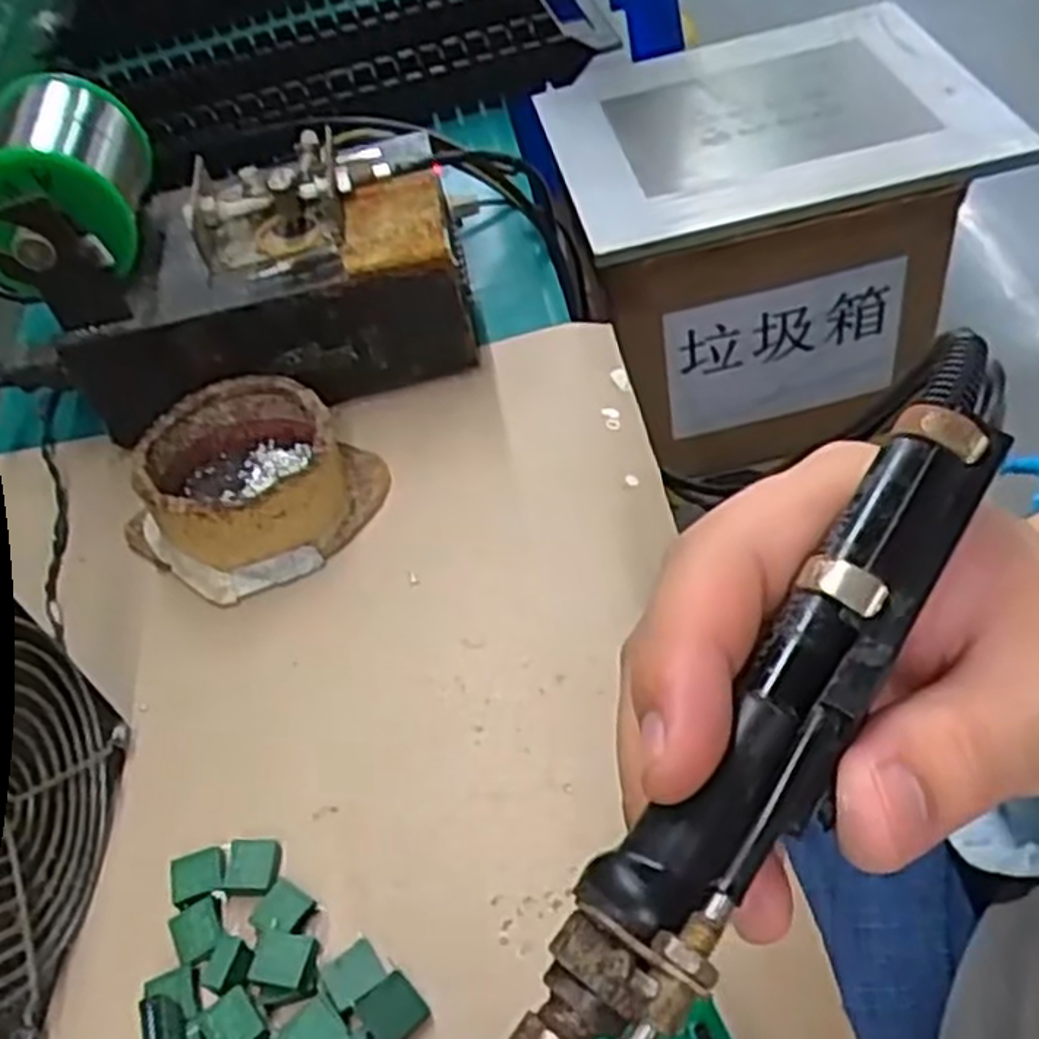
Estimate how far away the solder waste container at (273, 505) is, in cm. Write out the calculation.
Edge pixels: (319, 397), (154, 565)
Physical size ≈ 10.1 cm
Size in pixels = √((319 - 154)² + (565 - 397)²) = 235 px
Focal length ≈ 1010 px
Distance = focal length × physical size / size in pixels = 1010 × 10.1 / 235 = 43.4 cm
